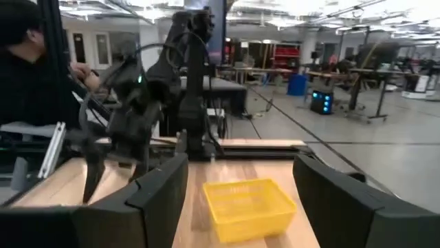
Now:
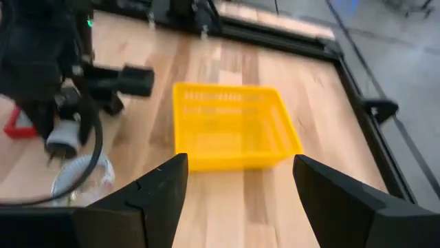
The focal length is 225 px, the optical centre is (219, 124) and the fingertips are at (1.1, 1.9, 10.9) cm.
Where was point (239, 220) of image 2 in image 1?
out of view
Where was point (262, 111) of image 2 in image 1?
[266, 195]
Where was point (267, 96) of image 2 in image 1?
[266, 184]
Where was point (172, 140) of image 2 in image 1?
[208, 224]
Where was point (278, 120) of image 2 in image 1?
[277, 196]
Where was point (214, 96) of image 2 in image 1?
[230, 190]
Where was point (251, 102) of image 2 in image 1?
[256, 191]
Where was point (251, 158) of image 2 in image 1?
[265, 218]
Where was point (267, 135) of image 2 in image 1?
[272, 208]
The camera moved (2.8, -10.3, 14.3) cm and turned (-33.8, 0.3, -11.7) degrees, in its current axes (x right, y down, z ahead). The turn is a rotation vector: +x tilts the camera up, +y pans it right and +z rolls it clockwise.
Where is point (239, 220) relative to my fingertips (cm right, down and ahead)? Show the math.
Same point in image 1: out of view, so can't triangulate
Depth: about 26.3 cm
Right of the camera = (x - centre x) * depth / focal length = (239 - 219) * 26.3 / 225 = 2.3 cm
Down from the camera = (y - centre y) * depth / focal length = (220 - 124) * 26.3 / 225 = 11.2 cm
Offset = (right, down, depth) - fingertips = (2.3, 11.2, 26.3) - (1.1, 1.9, 10.9) = (1.2, 9.3, 15.4) cm
Is that point where the fingertips would close? no
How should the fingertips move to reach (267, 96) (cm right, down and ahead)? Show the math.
Same point in image 1: (266, 184)
Lens distortion: small
Corrected for the turn = (266, 184) rotated by (33.8, -0.3, 11.7) degrees = (266, 57)
Parallax in y = 57 - 96 = -39 px
Pixels from centre = 57 - 124 = -67 px
Depth = (focal length * move down - pixels from centre * move ahead) / parallax = (225 * (-10.3) - (-67) * 14.3) / (-39) = (-2317.5 - (-958.1)) / (-39) = -1359.4 / (-39) = 34.9 cm
Right of the camera: about 7.6 cm
Down from the camera: about -4.3 cm
Offset = (right, down, depth) - fingertips = (7.6, -4.3, 34.9) - (1.1, 1.9, 10.9) = (6.5, -6.2, 24.0) cm
Is that point where the fingertips would close? no
